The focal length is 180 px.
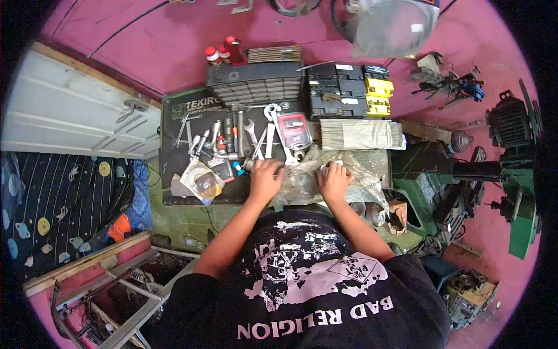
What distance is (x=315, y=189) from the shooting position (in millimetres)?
663

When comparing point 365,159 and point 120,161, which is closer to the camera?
point 365,159

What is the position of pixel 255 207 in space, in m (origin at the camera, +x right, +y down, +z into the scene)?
(-0.053, 0.092, 0.502)

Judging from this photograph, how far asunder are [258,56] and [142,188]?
5.779ft

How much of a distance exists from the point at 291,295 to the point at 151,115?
0.966 m

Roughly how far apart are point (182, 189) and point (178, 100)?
40.3 centimetres

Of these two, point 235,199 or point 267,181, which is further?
point 235,199

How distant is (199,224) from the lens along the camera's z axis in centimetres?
147.5

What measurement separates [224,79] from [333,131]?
403 millimetres

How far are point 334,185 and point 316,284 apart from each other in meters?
0.359

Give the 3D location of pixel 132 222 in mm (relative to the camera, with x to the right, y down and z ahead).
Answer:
(-1530, 510, 1439)

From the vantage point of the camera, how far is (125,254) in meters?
1.013

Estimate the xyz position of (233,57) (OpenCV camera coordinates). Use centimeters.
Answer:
(-12.3, -35.7, 44.9)

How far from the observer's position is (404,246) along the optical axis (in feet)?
4.431

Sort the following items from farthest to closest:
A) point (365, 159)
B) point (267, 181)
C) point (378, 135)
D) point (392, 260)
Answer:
point (365, 159)
point (378, 135)
point (267, 181)
point (392, 260)

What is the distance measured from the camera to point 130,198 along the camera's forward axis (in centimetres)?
141.2

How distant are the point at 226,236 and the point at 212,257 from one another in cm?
7.1

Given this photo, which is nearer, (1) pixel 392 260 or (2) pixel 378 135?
(1) pixel 392 260

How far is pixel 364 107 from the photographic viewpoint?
1.906 feet

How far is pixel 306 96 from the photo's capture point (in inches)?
22.77

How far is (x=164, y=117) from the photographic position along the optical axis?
0.690 m

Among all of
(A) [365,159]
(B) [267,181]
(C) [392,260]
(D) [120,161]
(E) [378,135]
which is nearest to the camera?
(C) [392,260]

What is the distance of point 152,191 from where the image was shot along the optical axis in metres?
1.484
